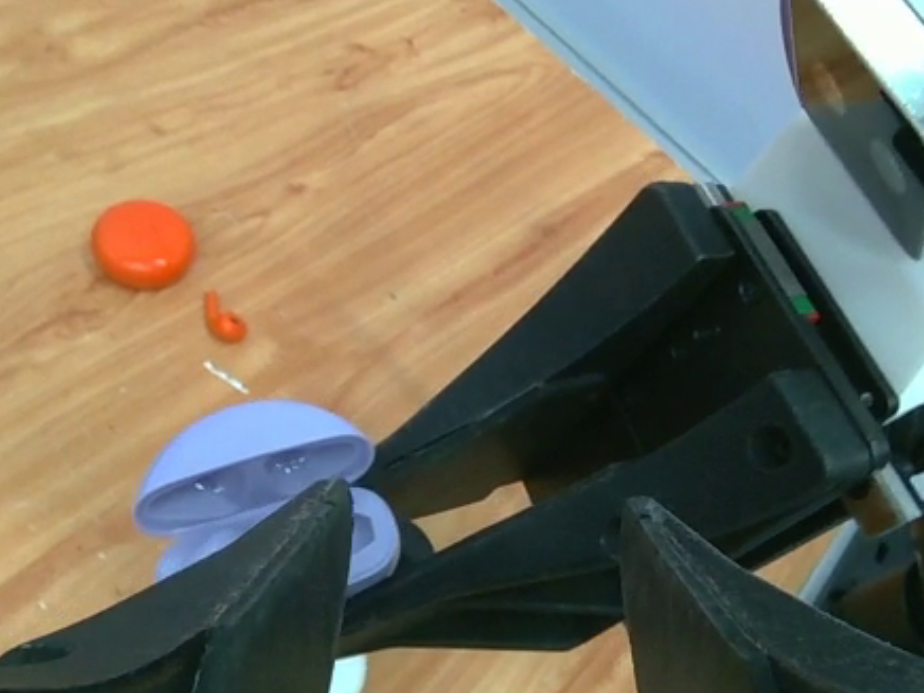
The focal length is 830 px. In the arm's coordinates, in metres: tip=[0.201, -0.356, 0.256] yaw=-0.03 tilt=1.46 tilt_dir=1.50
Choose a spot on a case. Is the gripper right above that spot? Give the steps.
Case: at (249, 473)
Going straight down, the gripper lands at: (442, 557)
Offset right in the image ≈ -0.040 m
Offset up in the image ≈ 0.009 m
Image right, in the arm's axes = (cos(yaw), sin(yaw)) = (cos(-0.03), sin(-0.03)) = (1.000, -0.030)
Image up, in the arm's axes = (-sin(yaw), cos(yaw)) = (0.030, 1.000)
Move = offset right · image right + offset up · image up = -0.040 · (1.000, -0.030) + 0.009 · (0.030, 1.000) = (-0.040, 0.010) m
New position = tip + move = (0.201, -0.356) + (-0.040, 0.010) = (0.161, -0.346) m
Length of the move = √((-0.040)² + 0.010²) = 0.041 m
Lined up (within 0.02 m)? 0.041 ≥ 0.02, so no
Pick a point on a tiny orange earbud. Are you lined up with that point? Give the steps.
Tiny orange earbud: at (225, 318)
Going straight down, the gripper lands at: (442, 557)
Offset right in the image ≈ -0.066 m
Offset up in the image ≈ 0.195 m
Image right, in the arm's axes = (cos(yaw), sin(yaw)) = (cos(-0.03), sin(-0.03)) = (1.000, -0.030)
Image up, in the arm's axes = (-sin(yaw), cos(yaw)) = (0.030, 1.000)
Move = offset right · image right + offset up · image up = -0.066 · (1.000, -0.030) + 0.195 · (0.030, 1.000) = (-0.060, 0.197) m
New position = tip + move = (0.201, -0.356) + (-0.060, 0.197) = (0.141, -0.159) m
Length of the move = √((-0.060)² + 0.197²) = 0.206 m
Lined up (within 0.02 m)? 0.206 ≥ 0.02, so no
